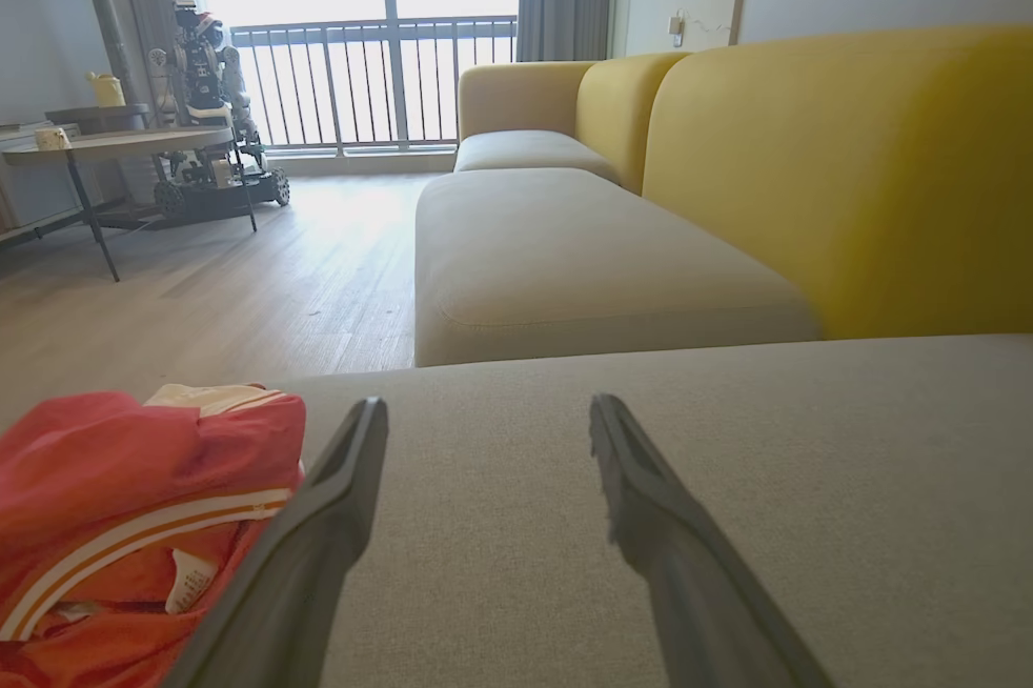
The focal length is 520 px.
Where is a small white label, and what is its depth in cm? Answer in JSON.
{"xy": [198, 572], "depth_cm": 24.8}
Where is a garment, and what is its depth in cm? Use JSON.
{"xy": [104, 514], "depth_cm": 23.9}
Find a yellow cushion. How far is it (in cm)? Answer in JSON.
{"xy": [913, 159], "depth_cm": 60.0}
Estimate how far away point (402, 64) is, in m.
3.09
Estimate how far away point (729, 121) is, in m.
1.00
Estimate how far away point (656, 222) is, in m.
0.98
